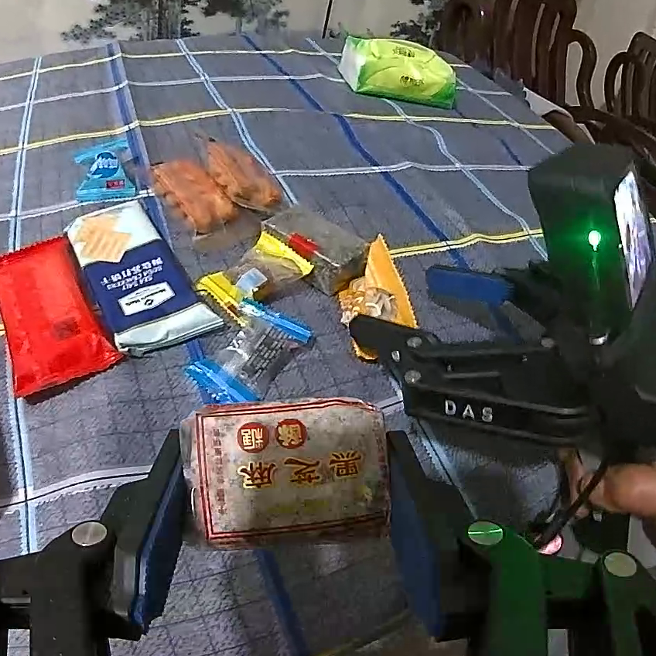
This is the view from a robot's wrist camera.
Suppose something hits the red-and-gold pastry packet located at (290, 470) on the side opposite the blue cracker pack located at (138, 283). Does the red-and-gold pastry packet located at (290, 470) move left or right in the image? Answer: Left
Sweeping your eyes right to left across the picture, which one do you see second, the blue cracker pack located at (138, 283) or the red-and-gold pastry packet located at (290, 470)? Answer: The blue cracker pack
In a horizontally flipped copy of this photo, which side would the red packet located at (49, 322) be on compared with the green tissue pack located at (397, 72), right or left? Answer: Right
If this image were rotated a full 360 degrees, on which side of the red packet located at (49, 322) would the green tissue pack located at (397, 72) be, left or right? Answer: Right
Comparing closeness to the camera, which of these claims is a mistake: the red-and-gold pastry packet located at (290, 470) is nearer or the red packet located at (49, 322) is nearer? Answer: The red packet is nearer
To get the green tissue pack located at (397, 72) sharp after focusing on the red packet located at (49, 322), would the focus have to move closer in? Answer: No
